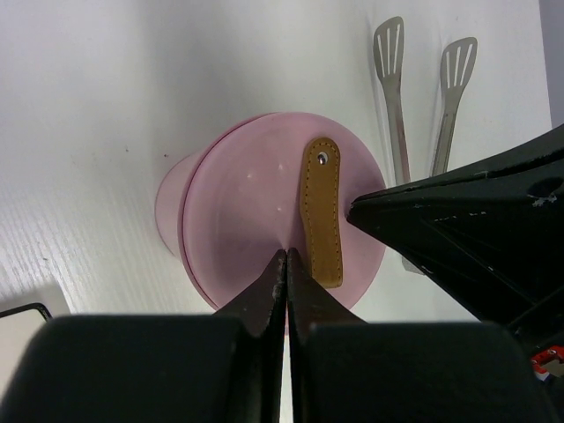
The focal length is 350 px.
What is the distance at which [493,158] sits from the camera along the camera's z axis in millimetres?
136

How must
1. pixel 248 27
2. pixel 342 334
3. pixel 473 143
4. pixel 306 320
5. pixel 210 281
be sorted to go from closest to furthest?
1. pixel 342 334
2. pixel 306 320
3. pixel 210 281
4. pixel 248 27
5. pixel 473 143

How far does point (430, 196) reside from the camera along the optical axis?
0.136 m

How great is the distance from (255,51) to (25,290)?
0.263 meters

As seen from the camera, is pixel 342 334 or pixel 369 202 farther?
pixel 369 202

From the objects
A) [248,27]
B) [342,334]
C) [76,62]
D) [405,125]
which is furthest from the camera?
[405,125]

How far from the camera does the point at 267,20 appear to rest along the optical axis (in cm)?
31.2

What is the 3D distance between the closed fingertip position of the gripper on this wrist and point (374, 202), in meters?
0.047

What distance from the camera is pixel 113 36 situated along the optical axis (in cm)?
25.9

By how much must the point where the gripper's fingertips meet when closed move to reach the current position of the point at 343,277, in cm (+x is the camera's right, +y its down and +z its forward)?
(2.8, 1.2, 1.5)

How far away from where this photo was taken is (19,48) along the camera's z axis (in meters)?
0.234

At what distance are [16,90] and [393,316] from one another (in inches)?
15.92

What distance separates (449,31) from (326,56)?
7.34 inches

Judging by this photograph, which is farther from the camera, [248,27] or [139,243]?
[248,27]

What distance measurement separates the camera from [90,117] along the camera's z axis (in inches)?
10.04

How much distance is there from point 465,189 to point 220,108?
225 mm

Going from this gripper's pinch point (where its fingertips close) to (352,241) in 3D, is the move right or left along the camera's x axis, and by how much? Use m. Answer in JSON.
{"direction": "right", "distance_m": 0.033}

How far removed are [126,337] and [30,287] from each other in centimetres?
27.4

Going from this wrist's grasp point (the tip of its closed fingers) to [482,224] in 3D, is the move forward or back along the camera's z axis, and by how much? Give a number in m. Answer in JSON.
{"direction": "back", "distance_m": 0.027}

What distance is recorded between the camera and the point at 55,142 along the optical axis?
0.246 m

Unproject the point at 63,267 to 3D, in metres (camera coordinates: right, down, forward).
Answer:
(-0.165, 0.040, 0.253)

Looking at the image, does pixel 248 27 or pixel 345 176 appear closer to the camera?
pixel 345 176

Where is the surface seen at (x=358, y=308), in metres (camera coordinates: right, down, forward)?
(0.077, 0.104, 0.374)

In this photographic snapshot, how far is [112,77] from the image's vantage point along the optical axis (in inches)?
10.23

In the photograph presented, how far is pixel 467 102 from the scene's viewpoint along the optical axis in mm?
434

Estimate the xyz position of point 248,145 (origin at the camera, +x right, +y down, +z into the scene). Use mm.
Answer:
(-16, -28, 146)

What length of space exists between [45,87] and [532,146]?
29.3 cm
